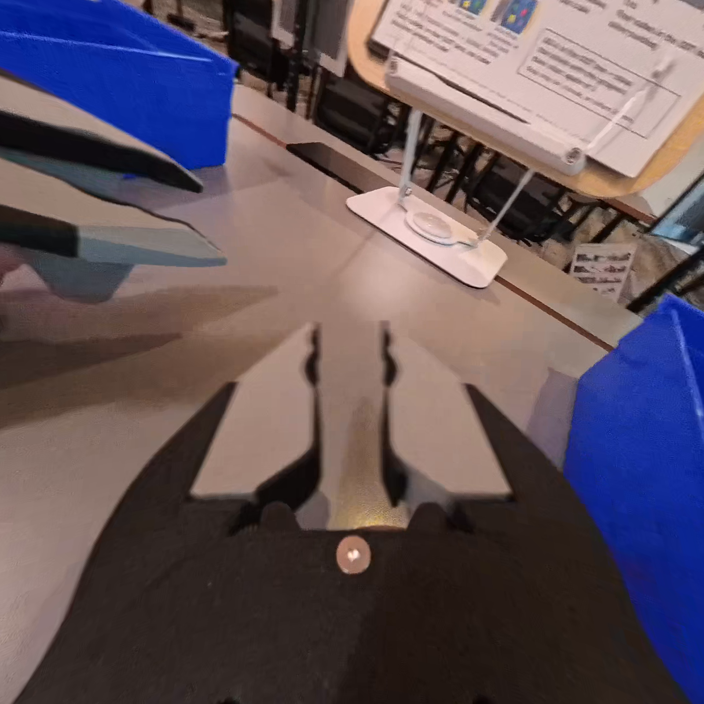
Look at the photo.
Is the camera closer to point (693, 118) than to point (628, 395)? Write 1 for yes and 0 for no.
0
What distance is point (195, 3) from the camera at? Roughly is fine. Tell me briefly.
Estimated at 487 cm.
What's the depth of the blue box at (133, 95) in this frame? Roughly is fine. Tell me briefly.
Close to 26 cm.
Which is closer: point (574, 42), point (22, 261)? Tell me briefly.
Should be point (22, 261).
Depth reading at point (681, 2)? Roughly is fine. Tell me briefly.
Depth: 23 cm.
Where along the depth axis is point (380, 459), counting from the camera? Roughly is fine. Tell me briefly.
Depth: 19 cm.
